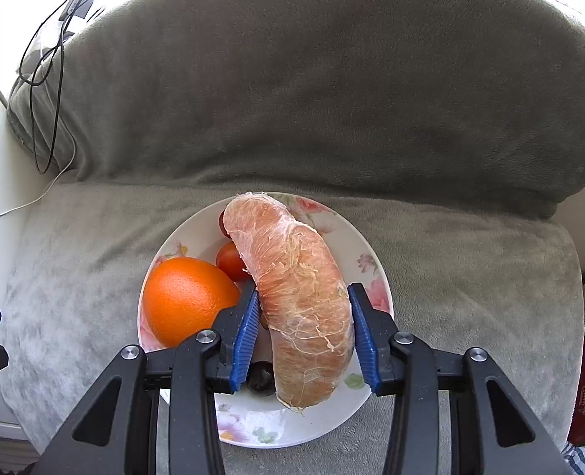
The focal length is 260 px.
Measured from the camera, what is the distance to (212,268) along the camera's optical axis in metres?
0.153

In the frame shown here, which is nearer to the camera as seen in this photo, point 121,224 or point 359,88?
point 359,88

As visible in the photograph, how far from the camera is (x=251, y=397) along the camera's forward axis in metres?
0.150

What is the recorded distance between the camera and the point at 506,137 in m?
0.133

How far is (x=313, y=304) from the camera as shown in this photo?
9.9cm

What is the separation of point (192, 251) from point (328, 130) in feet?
0.465

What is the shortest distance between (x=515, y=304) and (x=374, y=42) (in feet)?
0.726

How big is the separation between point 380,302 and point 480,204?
14.7cm

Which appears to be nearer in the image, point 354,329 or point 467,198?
point 354,329

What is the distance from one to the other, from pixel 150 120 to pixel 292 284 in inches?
8.81

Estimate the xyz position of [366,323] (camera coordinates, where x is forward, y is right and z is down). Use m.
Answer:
(0.090, 0.027, 0.032)

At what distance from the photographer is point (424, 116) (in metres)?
0.148

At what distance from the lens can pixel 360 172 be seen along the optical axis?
8.12 inches

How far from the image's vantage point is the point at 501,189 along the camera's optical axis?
17.5 centimetres

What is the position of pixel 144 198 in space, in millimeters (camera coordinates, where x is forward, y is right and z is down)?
(253, -166, -41)

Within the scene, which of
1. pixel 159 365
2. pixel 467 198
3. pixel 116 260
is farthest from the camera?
pixel 116 260

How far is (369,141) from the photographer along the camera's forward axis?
18.1cm

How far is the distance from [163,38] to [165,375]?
20.4 cm

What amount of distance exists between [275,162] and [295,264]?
147 mm

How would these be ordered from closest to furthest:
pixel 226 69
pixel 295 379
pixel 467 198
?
1. pixel 295 379
2. pixel 226 69
3. pixel 467 198

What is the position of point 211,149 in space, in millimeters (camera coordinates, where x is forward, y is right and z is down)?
(234, -80, -85)

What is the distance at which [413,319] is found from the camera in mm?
165
